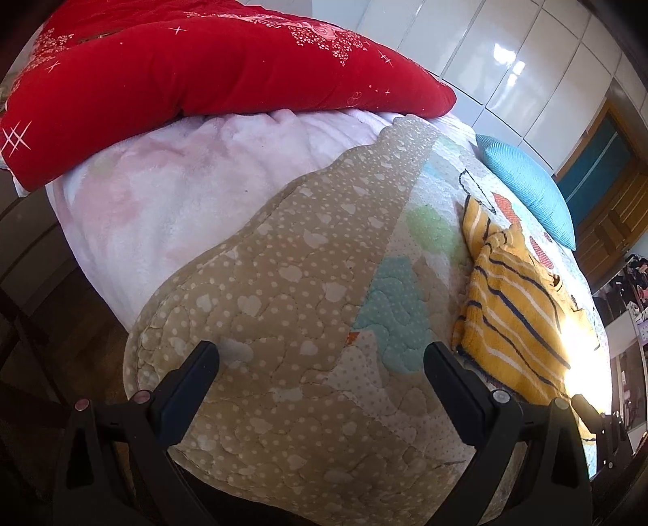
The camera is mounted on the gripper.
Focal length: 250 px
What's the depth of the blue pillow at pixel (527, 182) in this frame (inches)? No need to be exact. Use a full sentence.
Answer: The estimated depth of the blue pillow at pixel (527, 182) from the camera is 19 inches.
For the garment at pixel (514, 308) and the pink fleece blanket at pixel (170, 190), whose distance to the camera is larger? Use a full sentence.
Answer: Comparing the garment at pixel (514, 308) with the pink fleece blanket at pixel (170, 190), the object at greater depth is the garment.
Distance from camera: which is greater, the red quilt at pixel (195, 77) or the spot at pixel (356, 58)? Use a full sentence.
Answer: As for the red quilt at pixel (195, 77) and the spot at pixel (356, 58), the farther away is the spot at pixel (356, 58).
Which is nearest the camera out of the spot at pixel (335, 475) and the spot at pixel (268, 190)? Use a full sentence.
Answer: When the spot at pixel (335, 475) and the spot at pixel (268, 190) are compared by distance to the camera, the closer is the spot at pixel (335, 475).
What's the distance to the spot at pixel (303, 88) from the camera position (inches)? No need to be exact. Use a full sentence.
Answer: The estimated depth of the spot at pixel (303, 88) from the camera is 11 inches.
